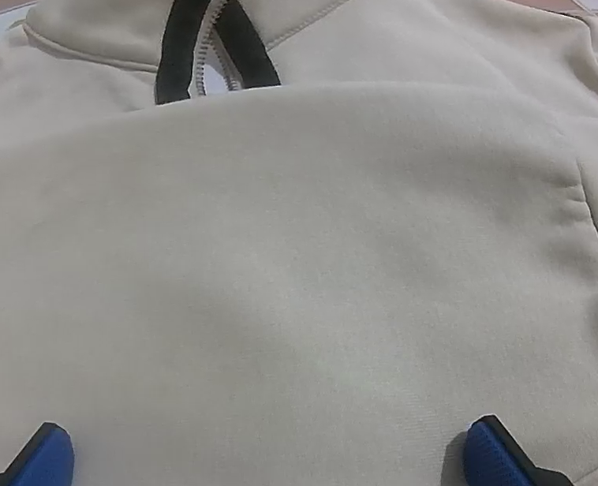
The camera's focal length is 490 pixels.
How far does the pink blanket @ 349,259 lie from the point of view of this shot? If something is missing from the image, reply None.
None

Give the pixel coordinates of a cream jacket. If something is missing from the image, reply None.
233,282

